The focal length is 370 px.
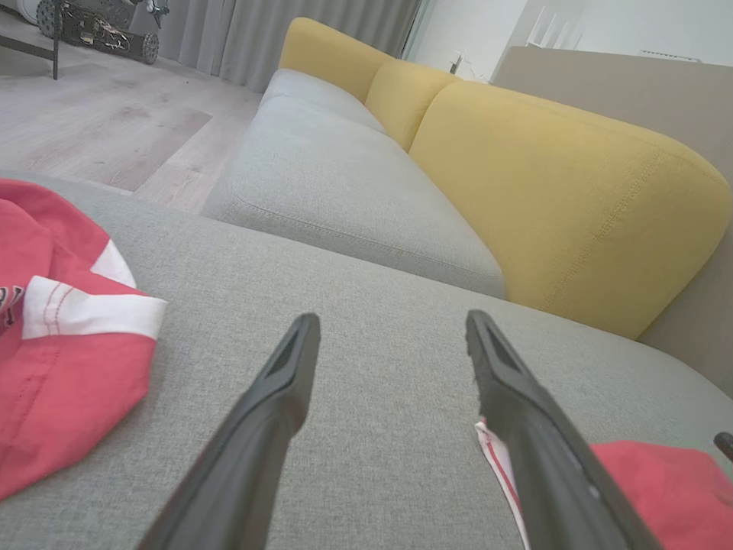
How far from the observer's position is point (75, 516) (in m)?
0.147

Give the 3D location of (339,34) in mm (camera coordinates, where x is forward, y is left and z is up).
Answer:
(2572, 180, 1623)

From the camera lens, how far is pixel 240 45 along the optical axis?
124.40 inches

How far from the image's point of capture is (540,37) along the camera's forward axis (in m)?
1.612

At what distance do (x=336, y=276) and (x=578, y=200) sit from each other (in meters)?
0.527

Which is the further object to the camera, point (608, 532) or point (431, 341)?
point (431, 341)

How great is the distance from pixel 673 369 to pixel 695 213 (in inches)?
11.26

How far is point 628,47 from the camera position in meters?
1.328

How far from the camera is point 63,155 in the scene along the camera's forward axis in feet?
3.819

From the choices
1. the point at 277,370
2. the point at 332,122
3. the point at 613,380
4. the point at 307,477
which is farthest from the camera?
the point at 332,122

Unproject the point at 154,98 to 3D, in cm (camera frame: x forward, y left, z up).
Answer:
(203.1, 111.0, 92.9)

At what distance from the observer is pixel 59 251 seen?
0.233m

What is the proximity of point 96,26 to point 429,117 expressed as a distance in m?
2.385

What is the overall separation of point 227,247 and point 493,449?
289 mm

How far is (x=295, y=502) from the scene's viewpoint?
0.179 metres

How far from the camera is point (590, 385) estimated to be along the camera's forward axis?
36.5cm

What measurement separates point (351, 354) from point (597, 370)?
306 millimetres

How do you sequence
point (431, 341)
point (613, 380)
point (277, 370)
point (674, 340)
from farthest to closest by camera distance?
point (674, 340)
point (613, 380)
point (431, 341)
point (277, 370)

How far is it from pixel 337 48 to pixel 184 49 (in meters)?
1.428

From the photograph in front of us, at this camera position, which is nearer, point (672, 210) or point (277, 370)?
point (277, 370)

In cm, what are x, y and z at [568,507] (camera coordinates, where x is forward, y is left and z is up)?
(5.9, -3.4, -4.0)

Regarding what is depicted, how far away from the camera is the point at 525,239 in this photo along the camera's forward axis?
0.769 m

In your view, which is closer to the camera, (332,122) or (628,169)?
(628,169)
